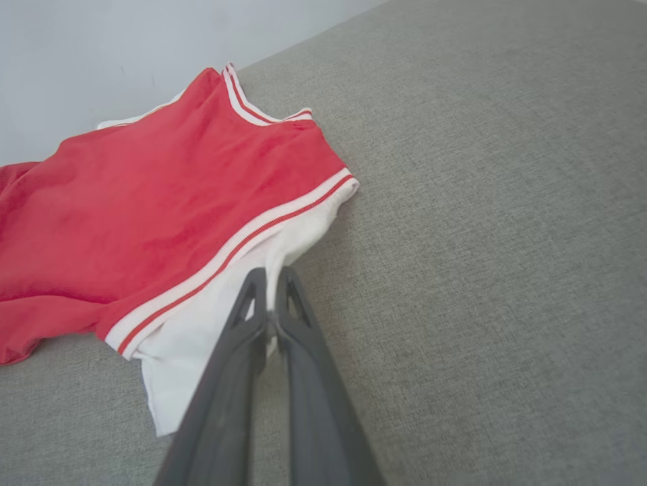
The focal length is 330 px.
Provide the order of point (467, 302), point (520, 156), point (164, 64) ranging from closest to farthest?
point (467, 302)
point (520, 156)
point (164, 64)

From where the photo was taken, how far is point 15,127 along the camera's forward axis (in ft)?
1.692

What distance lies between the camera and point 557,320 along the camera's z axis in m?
0.137

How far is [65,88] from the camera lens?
0.505 meters

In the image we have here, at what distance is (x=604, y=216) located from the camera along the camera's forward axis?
159 millimetres

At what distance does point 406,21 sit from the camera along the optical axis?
0.334m

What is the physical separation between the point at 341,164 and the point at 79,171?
27.0cm

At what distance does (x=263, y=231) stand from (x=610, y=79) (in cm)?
21.9

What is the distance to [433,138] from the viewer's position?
0.210m

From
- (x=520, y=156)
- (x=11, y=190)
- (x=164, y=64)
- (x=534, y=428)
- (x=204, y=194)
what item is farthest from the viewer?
(x=164, y=64)

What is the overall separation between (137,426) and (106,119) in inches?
23.07

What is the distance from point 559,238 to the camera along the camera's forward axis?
0.515ft

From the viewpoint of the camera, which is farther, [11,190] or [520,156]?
[11,190]

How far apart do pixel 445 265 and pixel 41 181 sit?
1.177ft

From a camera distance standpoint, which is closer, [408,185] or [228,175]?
[408,185]

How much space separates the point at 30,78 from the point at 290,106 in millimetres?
504

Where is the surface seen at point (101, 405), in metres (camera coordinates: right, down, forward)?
(-0.111, 0.081, 0.148)

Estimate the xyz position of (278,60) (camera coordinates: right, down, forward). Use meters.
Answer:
(-0.050, -0.196, 0.368)

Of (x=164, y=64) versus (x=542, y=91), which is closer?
(x=542, y=91)

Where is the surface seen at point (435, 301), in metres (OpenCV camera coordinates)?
(0.049, 0.026, 0.150)

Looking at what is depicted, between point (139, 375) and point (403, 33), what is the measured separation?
13.43 inches

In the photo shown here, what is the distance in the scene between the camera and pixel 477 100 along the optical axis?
22.4 cm

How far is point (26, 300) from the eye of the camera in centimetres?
19.4
